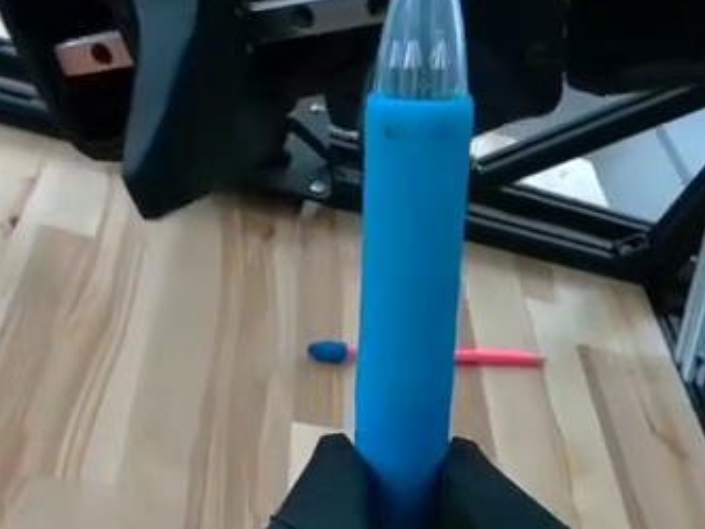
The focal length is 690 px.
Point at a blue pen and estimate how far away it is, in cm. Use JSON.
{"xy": [419, 109], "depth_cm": 7.9}
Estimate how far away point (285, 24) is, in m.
0.17
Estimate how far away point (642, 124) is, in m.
0.49
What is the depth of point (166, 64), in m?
0.14
